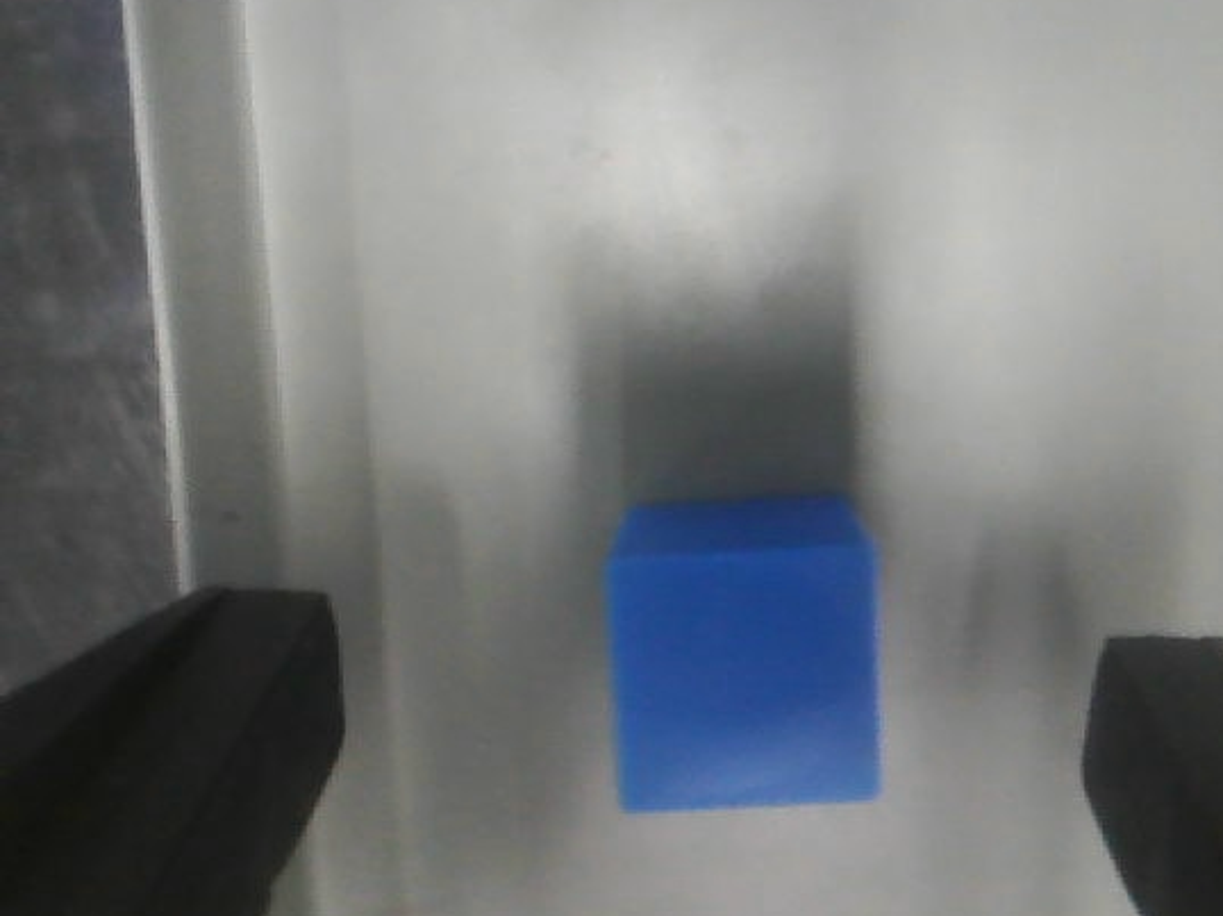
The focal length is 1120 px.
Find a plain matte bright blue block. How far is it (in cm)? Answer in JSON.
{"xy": [744, 680], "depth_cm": 14.4}
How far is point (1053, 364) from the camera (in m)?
0.178
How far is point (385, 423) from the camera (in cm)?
17.6
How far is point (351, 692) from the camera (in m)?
0.181
